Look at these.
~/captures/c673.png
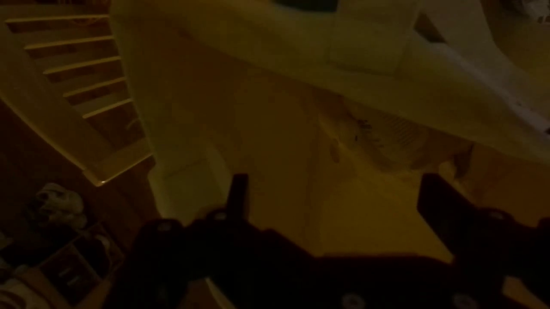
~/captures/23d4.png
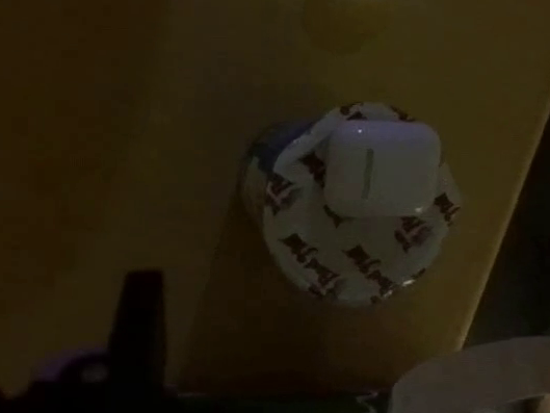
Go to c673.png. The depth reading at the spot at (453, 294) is 0.071 metres.
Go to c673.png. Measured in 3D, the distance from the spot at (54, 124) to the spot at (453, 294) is 0.507 metres.
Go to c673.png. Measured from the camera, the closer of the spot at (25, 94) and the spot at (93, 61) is the spot at (25, 94).
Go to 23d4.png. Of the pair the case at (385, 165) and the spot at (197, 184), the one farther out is the spot at (197, 184).
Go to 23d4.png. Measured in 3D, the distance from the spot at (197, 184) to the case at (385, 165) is 0.121 metres.
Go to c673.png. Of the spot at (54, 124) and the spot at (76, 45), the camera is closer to the spot at (54, 124).
